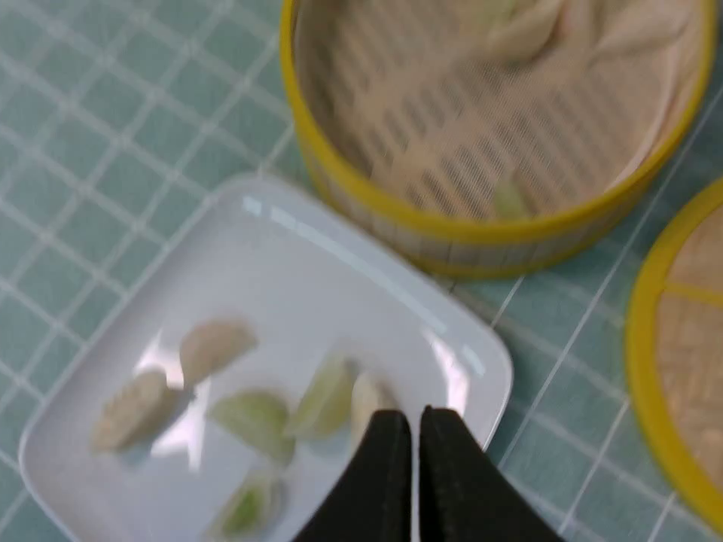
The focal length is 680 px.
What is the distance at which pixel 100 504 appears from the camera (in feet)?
1.36

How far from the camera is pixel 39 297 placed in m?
0.48

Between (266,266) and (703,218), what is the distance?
0.29m

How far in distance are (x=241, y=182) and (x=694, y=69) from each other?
0.30 m

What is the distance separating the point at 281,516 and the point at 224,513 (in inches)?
1.36

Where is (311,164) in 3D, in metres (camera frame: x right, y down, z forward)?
(-0.032, -0.069, 0.443)

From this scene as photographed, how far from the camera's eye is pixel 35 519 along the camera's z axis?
1.380ft

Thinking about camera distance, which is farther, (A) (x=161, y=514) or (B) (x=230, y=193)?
(B) (x=230, y=193)

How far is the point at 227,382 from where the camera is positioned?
1.449ft

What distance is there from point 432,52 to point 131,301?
26.0 cm

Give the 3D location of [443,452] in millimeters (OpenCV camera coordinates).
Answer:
(12, 26, 96)

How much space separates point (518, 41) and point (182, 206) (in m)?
0.26

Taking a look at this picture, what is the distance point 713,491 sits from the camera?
0.38 metres

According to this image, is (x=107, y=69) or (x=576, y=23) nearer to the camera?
(x=576, y=23)

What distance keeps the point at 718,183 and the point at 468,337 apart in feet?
0.64

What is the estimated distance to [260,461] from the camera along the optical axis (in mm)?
422

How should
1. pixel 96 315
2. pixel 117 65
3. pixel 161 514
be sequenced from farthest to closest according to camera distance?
pixel 117 65, pixel 96 315, pixel 161 514

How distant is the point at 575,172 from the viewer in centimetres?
43.0

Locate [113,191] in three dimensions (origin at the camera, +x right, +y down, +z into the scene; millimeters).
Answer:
(-181, -58, 510)

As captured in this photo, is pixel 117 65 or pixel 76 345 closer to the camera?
pixel 76 345

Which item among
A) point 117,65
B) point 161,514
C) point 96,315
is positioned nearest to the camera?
point 161,514

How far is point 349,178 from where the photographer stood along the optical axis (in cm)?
40.3

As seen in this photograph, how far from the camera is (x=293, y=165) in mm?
501
